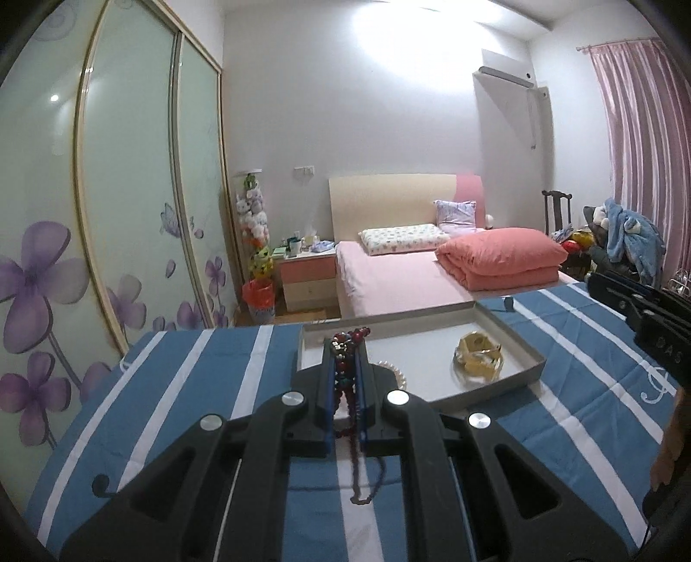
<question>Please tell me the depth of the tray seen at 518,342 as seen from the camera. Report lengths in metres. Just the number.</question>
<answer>0.33</answer>
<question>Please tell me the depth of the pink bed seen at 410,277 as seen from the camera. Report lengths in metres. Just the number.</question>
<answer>1.48</answer>
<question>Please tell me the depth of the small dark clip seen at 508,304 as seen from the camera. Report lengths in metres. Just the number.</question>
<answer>0.50</answer>
